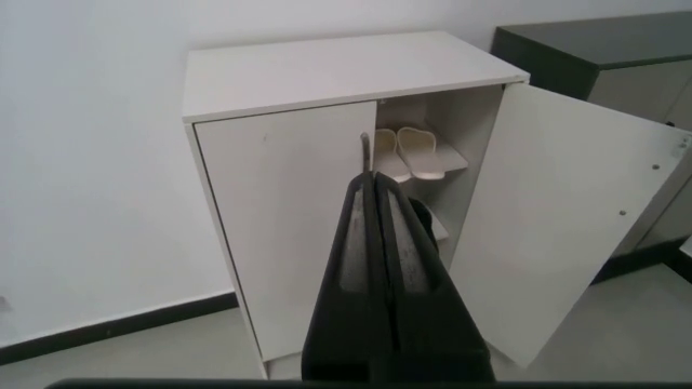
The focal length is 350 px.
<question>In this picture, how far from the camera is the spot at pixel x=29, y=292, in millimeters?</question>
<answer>about 884 mm</answer>
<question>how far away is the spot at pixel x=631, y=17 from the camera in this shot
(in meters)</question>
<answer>about 0.891 m</answer>
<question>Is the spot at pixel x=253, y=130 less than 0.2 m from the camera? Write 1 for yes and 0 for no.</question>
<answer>0</answer>
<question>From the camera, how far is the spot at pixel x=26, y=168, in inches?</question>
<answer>about 27.4 in</answer>
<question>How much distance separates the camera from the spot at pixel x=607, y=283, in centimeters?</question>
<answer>about 130.1 cm</answer>
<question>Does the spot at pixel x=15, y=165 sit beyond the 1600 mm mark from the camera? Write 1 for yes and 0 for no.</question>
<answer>0</answer>
